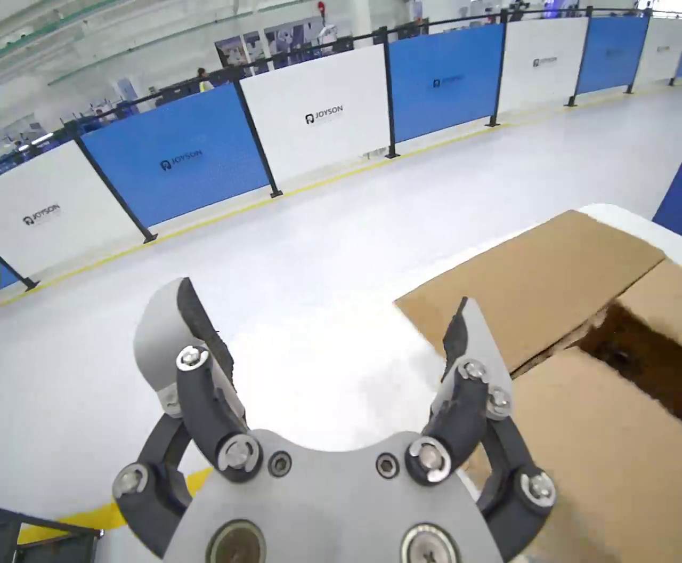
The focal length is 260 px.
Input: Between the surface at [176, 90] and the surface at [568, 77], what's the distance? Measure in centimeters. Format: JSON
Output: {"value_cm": 465.3}
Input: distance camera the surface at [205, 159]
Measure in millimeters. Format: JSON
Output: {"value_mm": 2354}
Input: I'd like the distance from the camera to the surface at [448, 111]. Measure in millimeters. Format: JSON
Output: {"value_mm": 2801}
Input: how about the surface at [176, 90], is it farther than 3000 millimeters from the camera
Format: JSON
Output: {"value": false}
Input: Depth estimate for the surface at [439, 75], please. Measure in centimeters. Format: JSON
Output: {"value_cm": 255.5}
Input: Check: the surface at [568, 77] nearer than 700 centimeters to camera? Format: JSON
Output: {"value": true}
